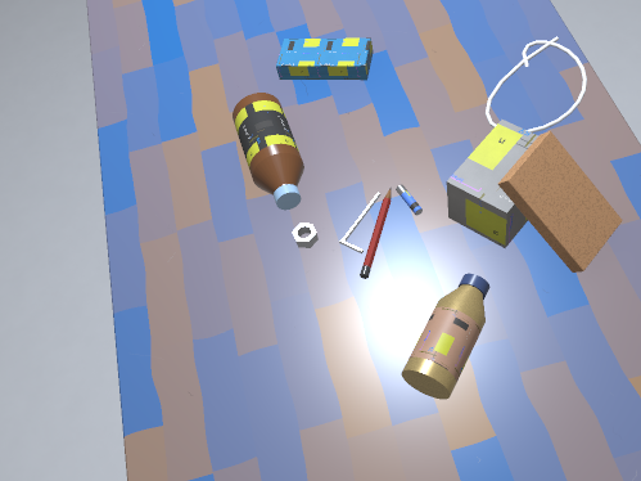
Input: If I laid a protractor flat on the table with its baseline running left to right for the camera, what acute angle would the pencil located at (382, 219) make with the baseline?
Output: 73°
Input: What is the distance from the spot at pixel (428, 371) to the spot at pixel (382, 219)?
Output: 223 mm
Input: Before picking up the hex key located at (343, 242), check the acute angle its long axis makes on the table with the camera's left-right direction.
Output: 55°
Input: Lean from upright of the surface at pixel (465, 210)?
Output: 0°
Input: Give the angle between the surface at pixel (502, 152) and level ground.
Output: 0°
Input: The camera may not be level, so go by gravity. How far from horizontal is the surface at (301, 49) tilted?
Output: 0°
